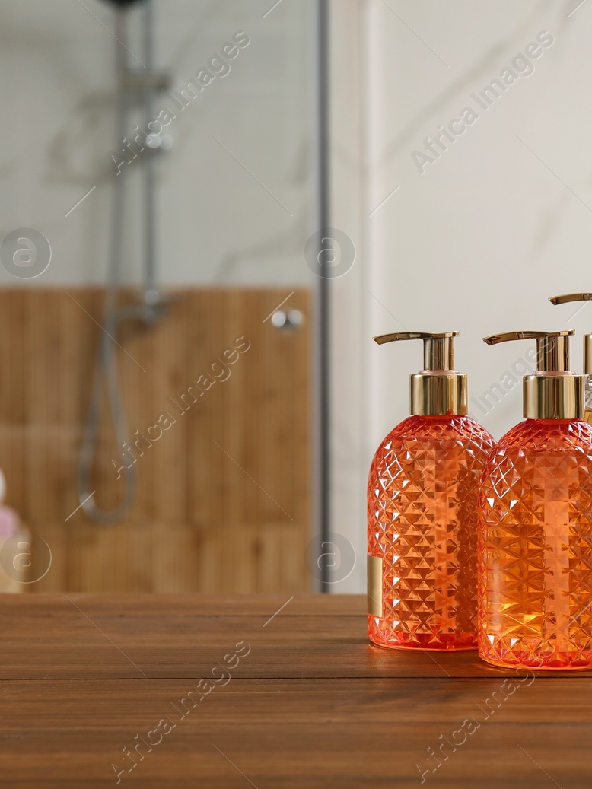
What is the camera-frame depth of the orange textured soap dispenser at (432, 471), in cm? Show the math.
Opposite edges: (438, 332), (424, 649)
Actual size parallel to the image plane: about 17.5 cm
Apparent size = sqrt((438 - 424)^2 + (649 - 332)^2) = 317 px
Focal length: about 2730 px
Distance from the camera = focal length * actual size / apparent size = 2730 * 17.5 / 317 = 150.7 cm
